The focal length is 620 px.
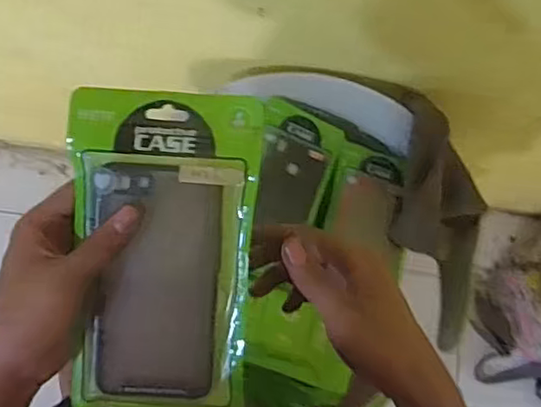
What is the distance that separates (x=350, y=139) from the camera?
828mm

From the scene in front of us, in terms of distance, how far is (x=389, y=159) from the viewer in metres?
0.830

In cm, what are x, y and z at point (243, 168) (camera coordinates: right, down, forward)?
(-1.6, -2.1, 37.0)

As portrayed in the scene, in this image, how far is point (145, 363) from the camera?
39.4 cm

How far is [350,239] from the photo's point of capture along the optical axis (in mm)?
779

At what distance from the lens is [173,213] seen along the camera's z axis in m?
0.372

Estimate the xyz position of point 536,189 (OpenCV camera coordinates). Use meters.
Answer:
(0.732, -0.039, 1.758)

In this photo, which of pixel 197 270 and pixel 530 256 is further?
pixel 530 256

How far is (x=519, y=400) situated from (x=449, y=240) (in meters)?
0.827

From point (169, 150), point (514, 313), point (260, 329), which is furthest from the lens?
point (514, 313)

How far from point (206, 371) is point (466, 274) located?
0.515 metres

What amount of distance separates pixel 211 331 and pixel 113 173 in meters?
0.116

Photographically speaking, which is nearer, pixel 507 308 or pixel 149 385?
pixel 149 385

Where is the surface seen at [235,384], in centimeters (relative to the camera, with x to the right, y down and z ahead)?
(-2.2, 11.7, 40.1)

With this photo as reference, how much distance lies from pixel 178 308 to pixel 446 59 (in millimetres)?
519

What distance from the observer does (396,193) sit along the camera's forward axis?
0.803 meters

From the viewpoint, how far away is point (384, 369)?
1.217ft

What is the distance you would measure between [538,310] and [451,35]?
82.7 centimetres

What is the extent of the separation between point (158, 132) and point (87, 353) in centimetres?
14.8

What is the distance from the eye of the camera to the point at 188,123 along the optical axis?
37.0 cm

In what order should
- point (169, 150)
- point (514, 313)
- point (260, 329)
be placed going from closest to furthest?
point (169, 150) → point (260, 329) → point (514, 313)

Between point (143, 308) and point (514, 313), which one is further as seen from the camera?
point (514, 313)

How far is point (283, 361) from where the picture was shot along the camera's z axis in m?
0.747
